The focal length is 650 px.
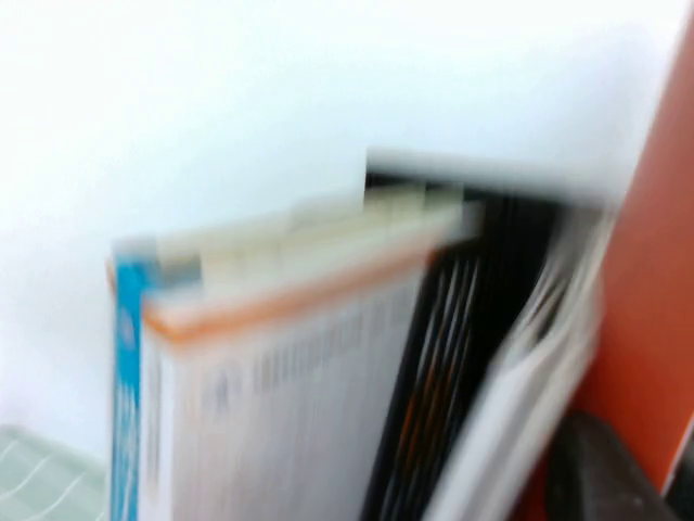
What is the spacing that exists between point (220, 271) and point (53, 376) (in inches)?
21.31

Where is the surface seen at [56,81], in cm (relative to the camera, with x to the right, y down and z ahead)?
(-24.3, -16.1, 57.0)

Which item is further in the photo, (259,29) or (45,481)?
(45,481)

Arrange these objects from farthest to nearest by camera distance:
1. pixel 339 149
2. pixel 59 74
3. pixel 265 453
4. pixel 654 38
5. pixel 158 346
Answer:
1. pixel 59 74
2. pixel 339 149
3. pixel 654 38
4. pixel 265 453
5. pixel 158 346

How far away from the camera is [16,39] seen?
58.6 centimetres

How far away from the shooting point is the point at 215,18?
465 mm

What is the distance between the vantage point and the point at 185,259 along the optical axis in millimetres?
203

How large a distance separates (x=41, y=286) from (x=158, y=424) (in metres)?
0.524

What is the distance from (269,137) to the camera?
46.3 cm

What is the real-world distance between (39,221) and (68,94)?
134mm

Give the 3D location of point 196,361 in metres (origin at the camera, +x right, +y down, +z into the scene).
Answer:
(-0.039, 0.026, 0.181)

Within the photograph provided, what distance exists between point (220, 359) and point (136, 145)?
395 millimetres

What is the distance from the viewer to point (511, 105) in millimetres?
366

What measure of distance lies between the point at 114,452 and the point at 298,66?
0.980 ft

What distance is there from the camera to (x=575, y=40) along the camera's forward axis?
34.1 cm

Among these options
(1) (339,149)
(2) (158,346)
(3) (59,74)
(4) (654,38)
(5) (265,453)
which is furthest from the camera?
(3) (59,74)

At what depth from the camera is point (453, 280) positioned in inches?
11.72

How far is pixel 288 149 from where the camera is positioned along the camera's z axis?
456mm

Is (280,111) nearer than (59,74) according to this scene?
Yes

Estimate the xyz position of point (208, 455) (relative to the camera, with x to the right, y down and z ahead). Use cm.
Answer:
(-3.8, 5.6, 19.5)

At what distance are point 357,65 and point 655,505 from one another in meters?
0.369

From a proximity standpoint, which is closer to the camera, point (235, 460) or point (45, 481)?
point (235, 460)

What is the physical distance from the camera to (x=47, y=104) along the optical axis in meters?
0.584
